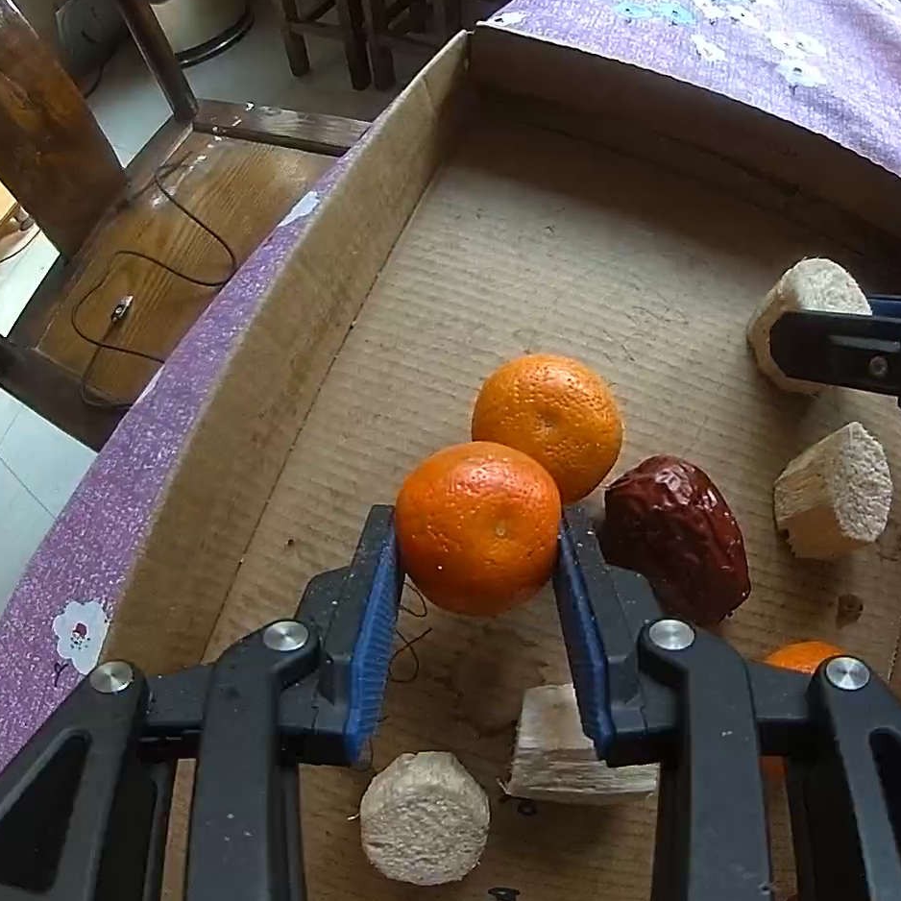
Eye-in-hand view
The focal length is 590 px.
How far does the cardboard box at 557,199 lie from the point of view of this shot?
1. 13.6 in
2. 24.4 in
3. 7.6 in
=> 3. 7.6 in
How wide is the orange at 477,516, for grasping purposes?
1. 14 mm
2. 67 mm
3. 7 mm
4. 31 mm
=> 4. 31 mm
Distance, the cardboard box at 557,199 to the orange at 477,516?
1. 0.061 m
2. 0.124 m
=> 2. 0.124 m
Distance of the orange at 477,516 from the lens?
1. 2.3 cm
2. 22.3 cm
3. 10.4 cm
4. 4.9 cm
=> 3. 10.4 cm
